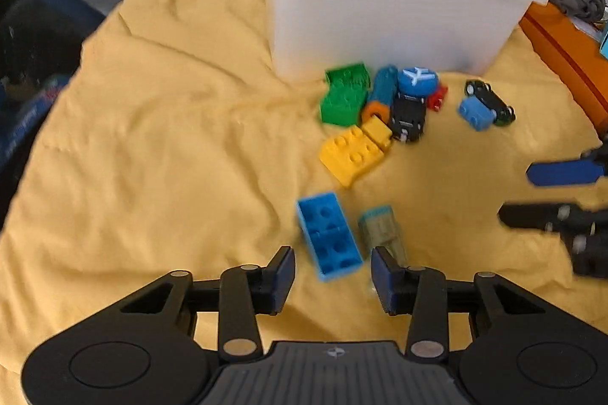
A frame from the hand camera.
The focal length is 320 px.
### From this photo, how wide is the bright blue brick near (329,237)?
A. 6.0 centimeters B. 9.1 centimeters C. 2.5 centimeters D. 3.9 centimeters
C. 2.5 centimeters

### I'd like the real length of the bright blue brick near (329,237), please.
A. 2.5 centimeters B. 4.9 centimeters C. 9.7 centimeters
B. 4.9 centimeters

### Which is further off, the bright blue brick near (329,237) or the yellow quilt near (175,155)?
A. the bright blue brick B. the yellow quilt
B. the yellow quilt

